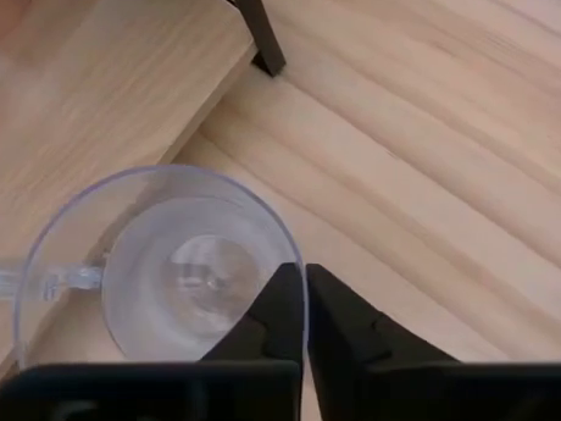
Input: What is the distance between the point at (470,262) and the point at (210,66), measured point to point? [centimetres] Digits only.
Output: 16.8
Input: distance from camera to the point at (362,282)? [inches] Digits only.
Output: 8.5
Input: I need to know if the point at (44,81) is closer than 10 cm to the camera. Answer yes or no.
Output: no
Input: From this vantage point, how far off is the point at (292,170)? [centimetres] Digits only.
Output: 22.7
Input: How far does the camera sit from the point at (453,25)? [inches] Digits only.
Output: 8.7
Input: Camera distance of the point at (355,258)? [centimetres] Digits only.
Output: 21.7
